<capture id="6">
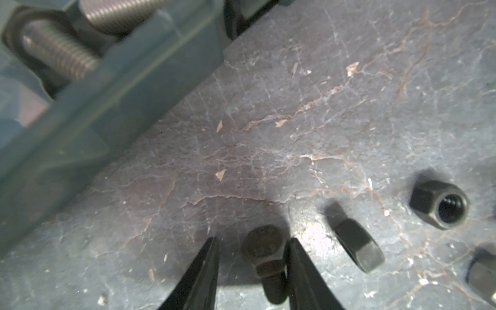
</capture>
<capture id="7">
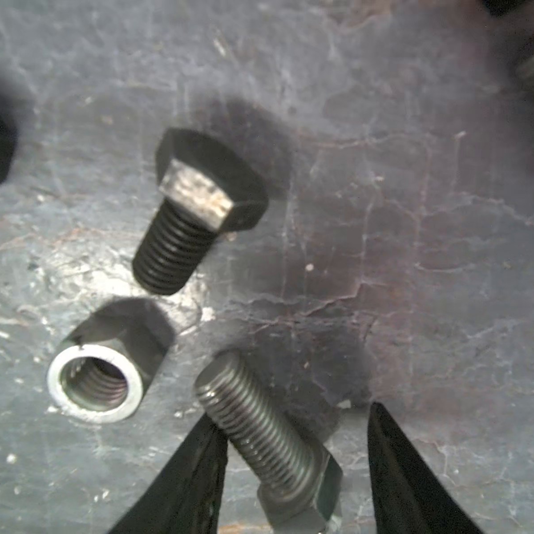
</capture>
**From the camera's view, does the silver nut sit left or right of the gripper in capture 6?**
right

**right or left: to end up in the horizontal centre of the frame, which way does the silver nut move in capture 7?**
right

